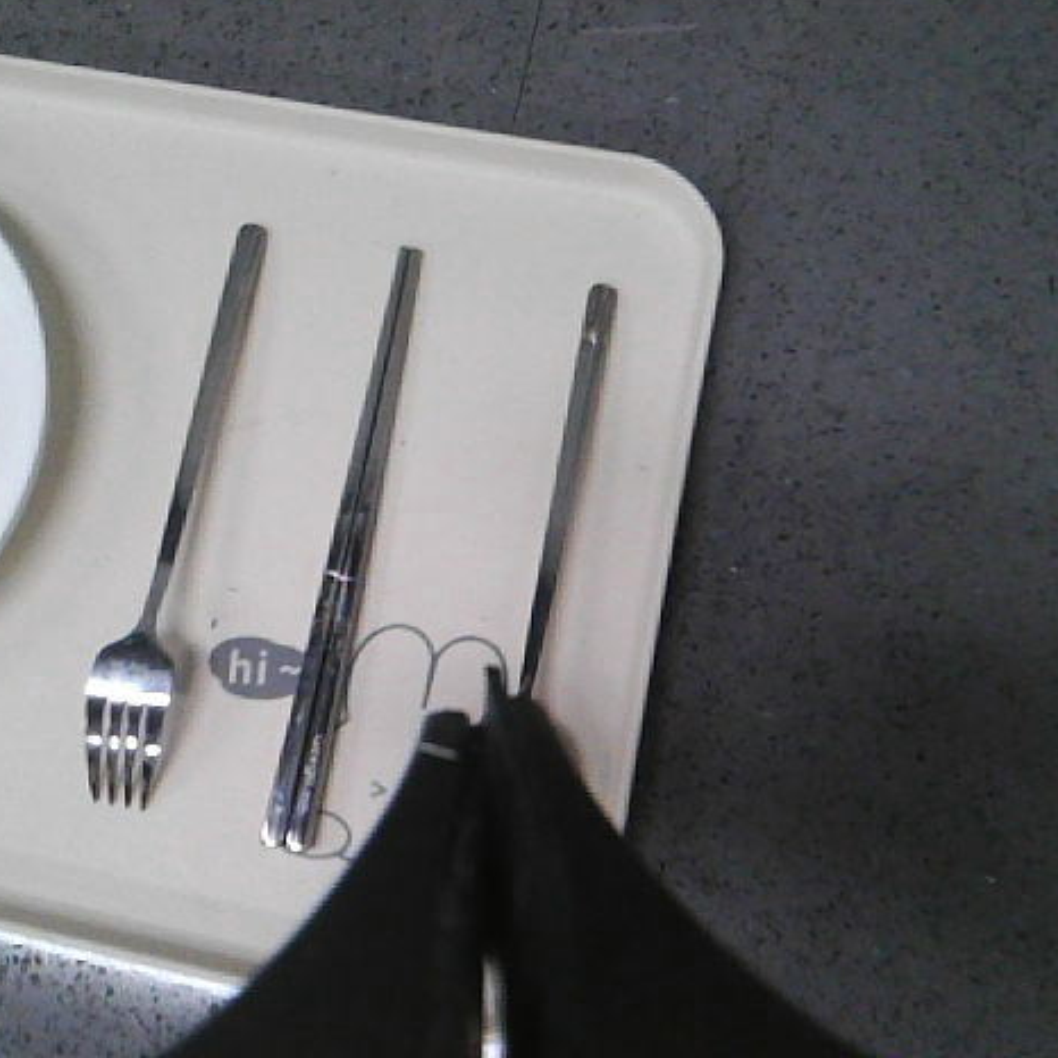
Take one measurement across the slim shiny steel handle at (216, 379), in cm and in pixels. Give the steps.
Actual span ~ 13.5 cm
Endpoints: (152, 631), (256, 226)
Span in the image = sqrt((256 - 152)**2 + (631 - 226)**2) = 418 px
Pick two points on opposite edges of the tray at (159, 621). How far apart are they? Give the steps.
Actual span ~ 26.7 cm
Endpoints: (106, 953), (244, 96)
Span in the image = sqrt((244 - 106)**2 + (953 - 96)**2) = 868 px
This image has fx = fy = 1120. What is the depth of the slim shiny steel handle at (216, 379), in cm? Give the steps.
Distance = focal length * actual span / span in the image = 1120 * 13.5 / 418 = 36.2 cm
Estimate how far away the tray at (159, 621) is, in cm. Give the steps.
Distance = focal length * actual span / span in the image = 1120 * 26.7 / 868 = 34.5 cm
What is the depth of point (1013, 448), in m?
0.34
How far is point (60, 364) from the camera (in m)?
0.36
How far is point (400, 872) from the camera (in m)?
0.08
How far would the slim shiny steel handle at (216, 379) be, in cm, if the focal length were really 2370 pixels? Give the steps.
Distance = focal length * actual span / span in the image = 2370 * 13.5 / 418 = 76.5 cm
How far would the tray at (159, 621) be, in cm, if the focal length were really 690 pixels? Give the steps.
Distance = focal length * actual span / span in the image = 690 * 26.7 / 868 = 21.2 cm
